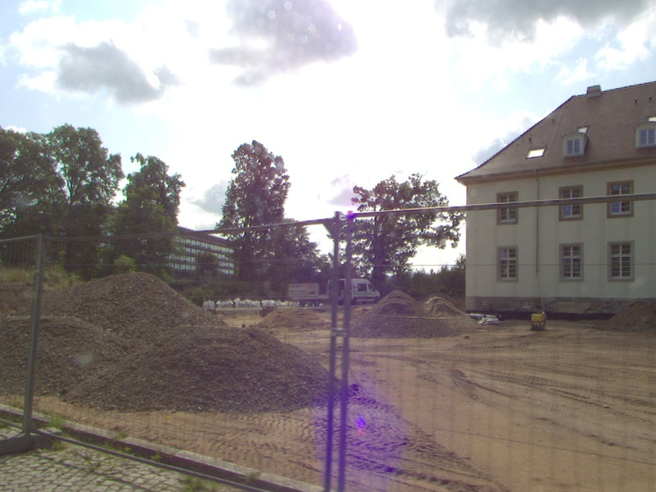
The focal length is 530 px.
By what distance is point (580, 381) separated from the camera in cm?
1116

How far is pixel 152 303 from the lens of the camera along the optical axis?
12.6 meters

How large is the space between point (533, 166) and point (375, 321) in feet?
65.6

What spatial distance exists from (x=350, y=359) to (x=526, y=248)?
2513 centimetres

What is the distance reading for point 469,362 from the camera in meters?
14.4

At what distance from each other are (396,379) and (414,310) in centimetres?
1238

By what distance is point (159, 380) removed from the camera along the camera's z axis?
8.70m

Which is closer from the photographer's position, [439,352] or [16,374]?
[16,374]

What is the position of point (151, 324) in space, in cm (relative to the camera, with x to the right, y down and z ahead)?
(-393, 169, 1193)

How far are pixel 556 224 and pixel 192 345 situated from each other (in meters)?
31.8

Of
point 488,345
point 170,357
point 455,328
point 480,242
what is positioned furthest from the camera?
point 480,242

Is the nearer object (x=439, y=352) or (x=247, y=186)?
(x=439, y=352)

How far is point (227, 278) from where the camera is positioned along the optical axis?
251 feet

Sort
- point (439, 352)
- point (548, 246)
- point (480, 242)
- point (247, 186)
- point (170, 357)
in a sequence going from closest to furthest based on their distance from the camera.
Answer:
point (170, 357)
point (439, 352)
point (548, 246)
point (480, 242)
point (247, 186)

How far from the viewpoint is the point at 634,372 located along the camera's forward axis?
12537mm

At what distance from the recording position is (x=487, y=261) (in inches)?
1495

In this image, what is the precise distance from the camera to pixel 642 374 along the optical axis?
40.0 feet

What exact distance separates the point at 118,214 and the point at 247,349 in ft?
237

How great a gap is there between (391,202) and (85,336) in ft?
184

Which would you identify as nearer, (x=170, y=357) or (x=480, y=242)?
(x=170, y=357)

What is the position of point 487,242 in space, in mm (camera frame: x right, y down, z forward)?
(11612, -264, 38071)

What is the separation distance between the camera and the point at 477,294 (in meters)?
38.2

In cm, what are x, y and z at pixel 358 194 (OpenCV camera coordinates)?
(467, -728, 7920)
